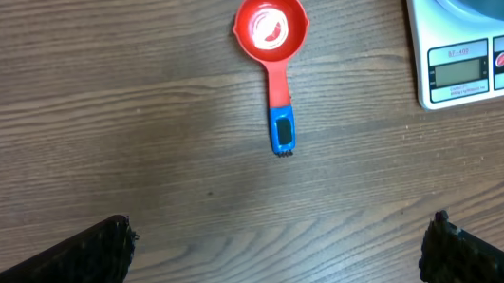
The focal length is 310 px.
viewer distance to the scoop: 283 millimetres.
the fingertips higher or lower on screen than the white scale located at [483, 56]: Lower.
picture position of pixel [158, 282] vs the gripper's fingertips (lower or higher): Lower.
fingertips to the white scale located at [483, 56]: 316 millimetres.
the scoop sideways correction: Left: 9 millimetres.
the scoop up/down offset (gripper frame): Up: 33 millimetres.
